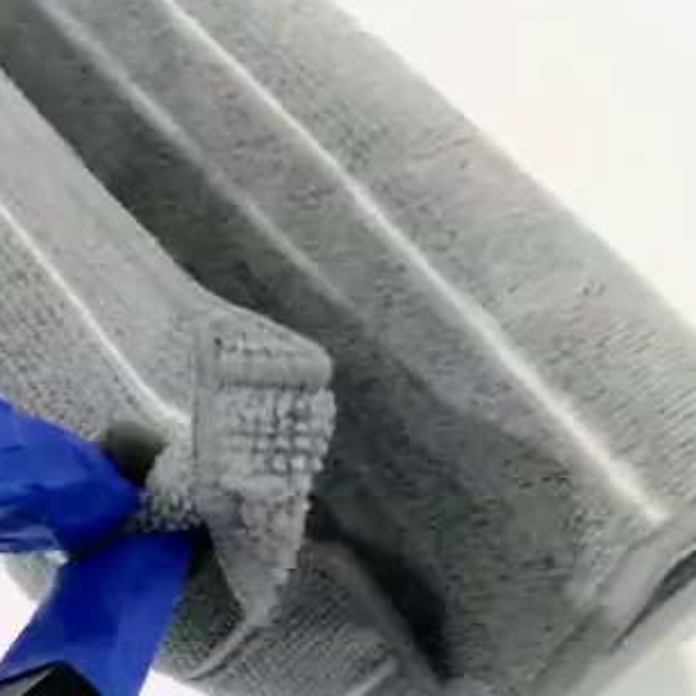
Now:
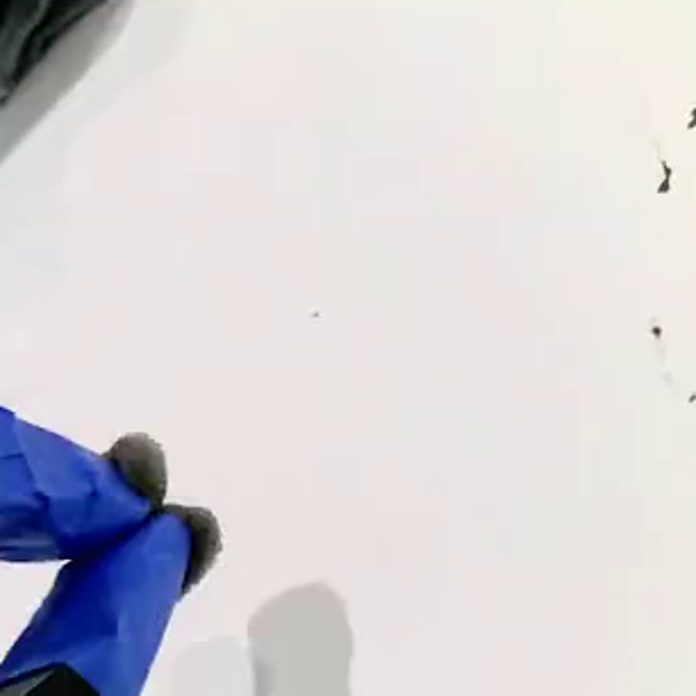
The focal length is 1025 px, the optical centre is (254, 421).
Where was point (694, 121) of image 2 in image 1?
out of view
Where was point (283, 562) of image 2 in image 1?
out of view
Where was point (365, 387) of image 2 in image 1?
out of view
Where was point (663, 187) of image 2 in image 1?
out of view
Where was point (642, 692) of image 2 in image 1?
out of view
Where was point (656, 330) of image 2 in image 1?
out of view
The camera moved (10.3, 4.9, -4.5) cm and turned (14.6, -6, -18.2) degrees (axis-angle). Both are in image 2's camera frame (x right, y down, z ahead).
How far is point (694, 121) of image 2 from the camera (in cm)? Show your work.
In image 1: out of view, so can't triangulate
Estimated depth ≈ 12.9 cm
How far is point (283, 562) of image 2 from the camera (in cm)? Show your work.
In image 1: out of view, so can't triangulate
Estimated depth ≈ 16.1 cm
